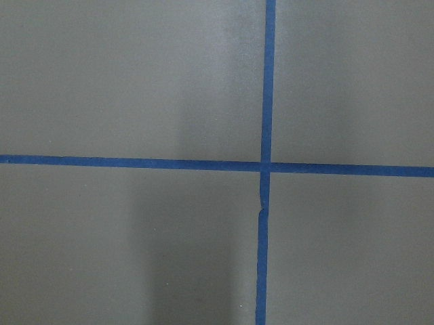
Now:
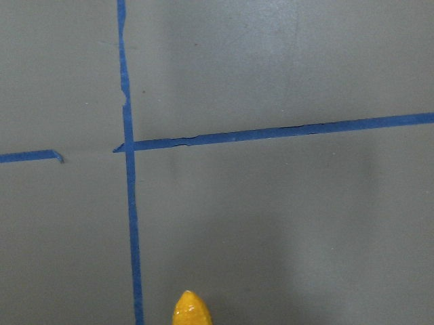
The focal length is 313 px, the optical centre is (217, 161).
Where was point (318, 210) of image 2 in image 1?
[67, 234]
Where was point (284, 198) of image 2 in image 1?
[41, 219]
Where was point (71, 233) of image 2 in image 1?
out of view
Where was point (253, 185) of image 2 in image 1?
[17, 205]
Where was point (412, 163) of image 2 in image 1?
[149, 202]
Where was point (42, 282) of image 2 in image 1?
out of view
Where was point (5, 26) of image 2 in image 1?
out of view
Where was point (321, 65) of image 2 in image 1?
[88, 104]
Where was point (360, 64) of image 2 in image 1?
[120, 108]
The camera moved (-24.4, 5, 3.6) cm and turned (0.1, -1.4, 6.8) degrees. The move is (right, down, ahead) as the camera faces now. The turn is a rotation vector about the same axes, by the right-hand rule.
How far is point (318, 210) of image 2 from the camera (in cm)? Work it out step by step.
Same point in image 1: (67, 234)
Lens distortion: small
Without the rotation = (67, 234) rotated by (-0.1, 1.4, -6.8) degrees = (86, 250)
Disparity in x = 86 − 318 = -232 px
Pixels from centre = 86 − 217 = -131 px
Depth = (focal length × move right − pixels from centre × move ahead) ÷ disparity = (313 × (-24.4) − (-131) × 3.6) ÷ (-232) = (-7637.2 − (-471.6)) ÷ (-232) = -7165.6 ÷ (-232) = 30.9 cm
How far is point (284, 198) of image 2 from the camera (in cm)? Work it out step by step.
Same point in image 1: (41, 219)
Lens distortion: small
Without the rotation = (41, 219) rotated by (-0.1, 1.4, -6.8) degrees = (59, 239)
Disparity in x = 59 − 284 = -225 px
Pixels from centre = 59 − 217 = -158 px
Depth = (focal length × move right − pixels from centre × move ahead) ÷ disparity = (313 × (-24.4) − (-158) × 3.6) ÷ (-225) = (-7637.2 − (-568.8)) ÷ (-225) = -7068.4 ÷ (-225) = 31.4 cm
